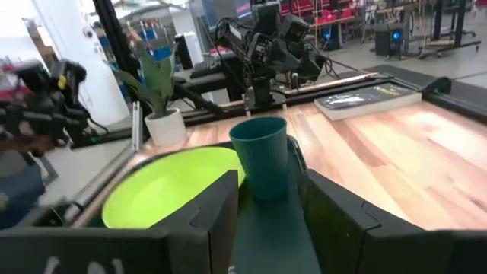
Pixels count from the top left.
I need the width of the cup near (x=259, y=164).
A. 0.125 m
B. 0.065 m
B
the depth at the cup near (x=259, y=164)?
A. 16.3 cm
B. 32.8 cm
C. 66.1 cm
B
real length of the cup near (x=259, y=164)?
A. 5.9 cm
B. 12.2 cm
B
